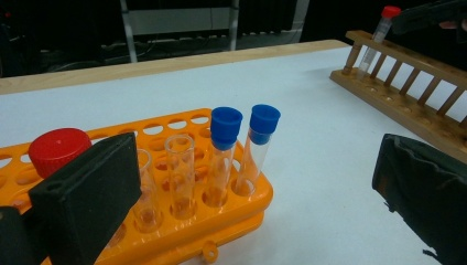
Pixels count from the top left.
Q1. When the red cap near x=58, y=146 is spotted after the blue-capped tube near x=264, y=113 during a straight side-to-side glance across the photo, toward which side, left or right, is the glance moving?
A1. left

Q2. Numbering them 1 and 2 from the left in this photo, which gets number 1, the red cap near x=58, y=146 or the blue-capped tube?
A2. the red cap

